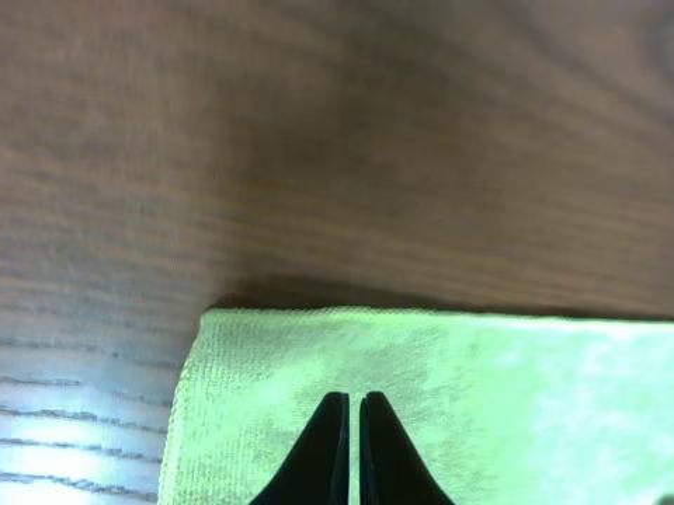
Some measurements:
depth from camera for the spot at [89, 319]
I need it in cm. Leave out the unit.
15.0

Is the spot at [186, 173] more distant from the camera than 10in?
No.

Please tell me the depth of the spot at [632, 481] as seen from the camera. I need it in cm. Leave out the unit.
21.3

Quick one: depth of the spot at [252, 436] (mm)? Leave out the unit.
165

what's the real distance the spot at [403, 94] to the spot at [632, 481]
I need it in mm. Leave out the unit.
211

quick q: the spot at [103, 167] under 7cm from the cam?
No.

